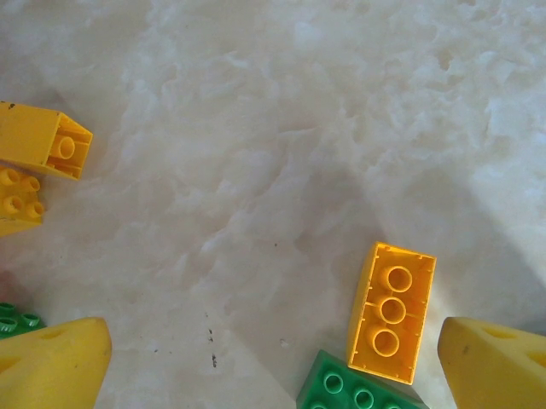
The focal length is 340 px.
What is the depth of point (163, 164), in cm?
20.8
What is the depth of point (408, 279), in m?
0.171
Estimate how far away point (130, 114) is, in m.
0.214
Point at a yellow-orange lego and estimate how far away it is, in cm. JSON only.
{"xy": [391, 300], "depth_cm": 17.2}
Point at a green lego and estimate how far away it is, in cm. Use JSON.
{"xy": [333, 387], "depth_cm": 16.2}
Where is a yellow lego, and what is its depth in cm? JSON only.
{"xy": [43, 141], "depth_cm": 17.9}
